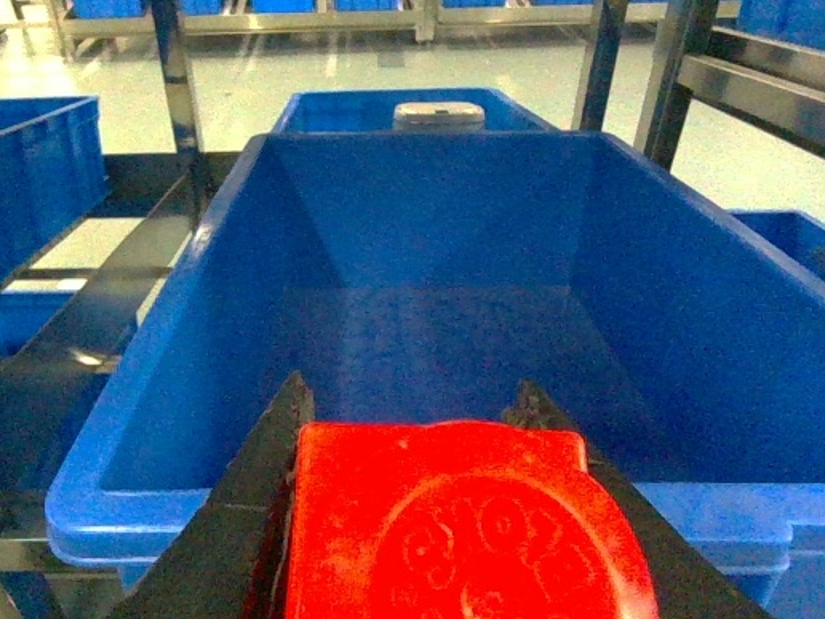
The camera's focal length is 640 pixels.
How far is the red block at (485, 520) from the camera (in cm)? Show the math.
Real size ≈ 3.5 cm
Edge pixels: (291, 520), (627, 520)
Size in pixels = 627 - 291 = 336 px
Distance = focal length × real size / size in pixels = 640 × 3.5 / 336 = 6.7 cm
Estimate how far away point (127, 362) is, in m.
0.285
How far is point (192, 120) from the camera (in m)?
1.037
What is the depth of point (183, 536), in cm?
6.4
